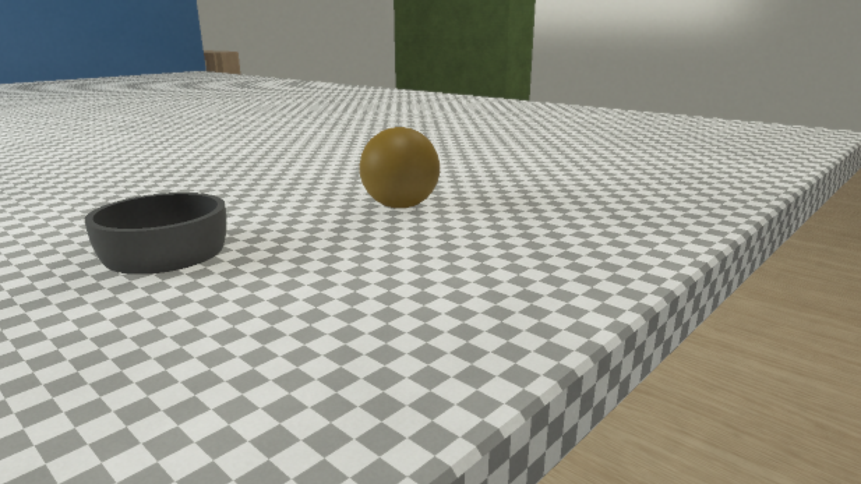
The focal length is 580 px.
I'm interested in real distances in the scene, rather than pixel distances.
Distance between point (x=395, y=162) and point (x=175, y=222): 11 centimetres
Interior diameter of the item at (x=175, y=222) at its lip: 5 centimetres
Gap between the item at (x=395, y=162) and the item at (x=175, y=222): 7 centimetres
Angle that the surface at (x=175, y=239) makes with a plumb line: 3°
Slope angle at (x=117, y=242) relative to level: 88°
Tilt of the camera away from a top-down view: 69°
